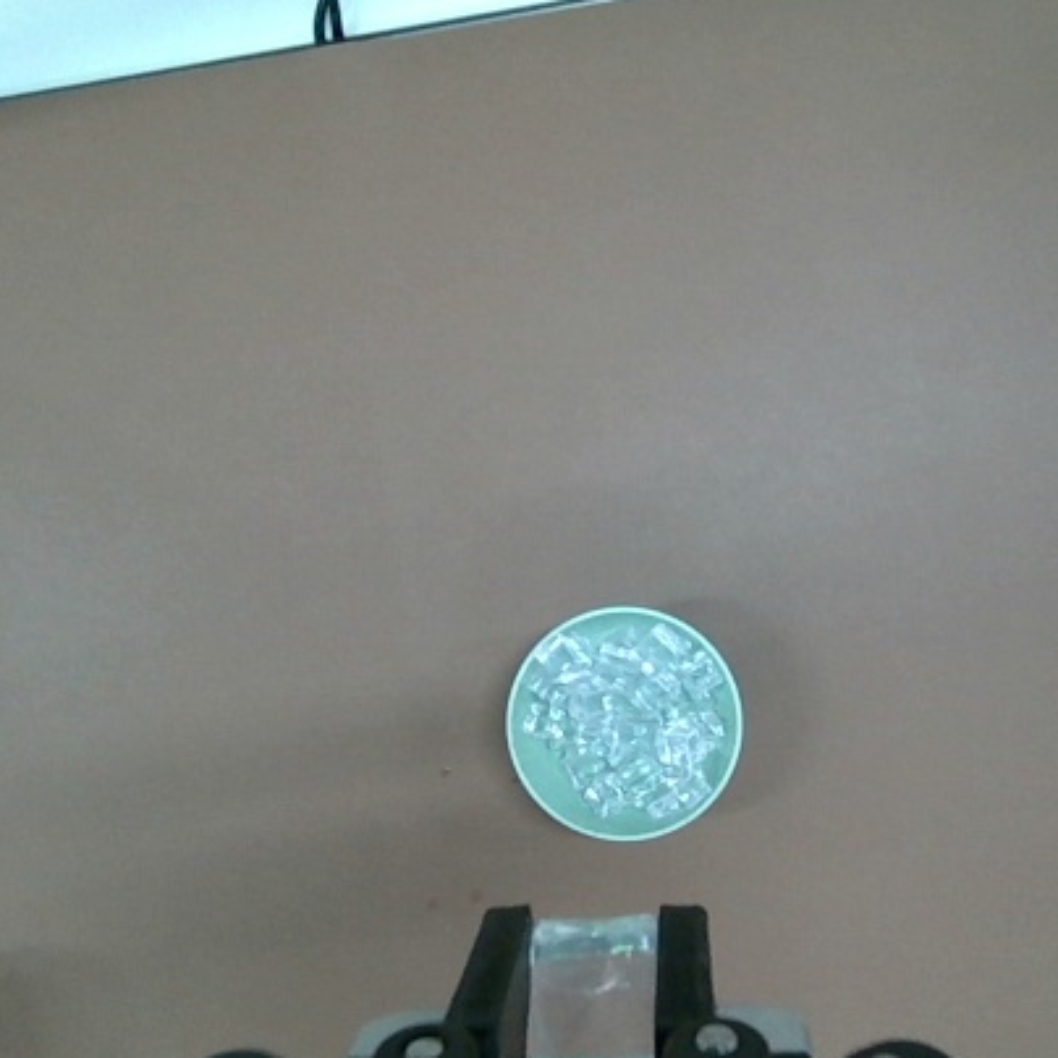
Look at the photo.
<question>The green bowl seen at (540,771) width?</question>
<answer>roughly 13.5cm</answer>
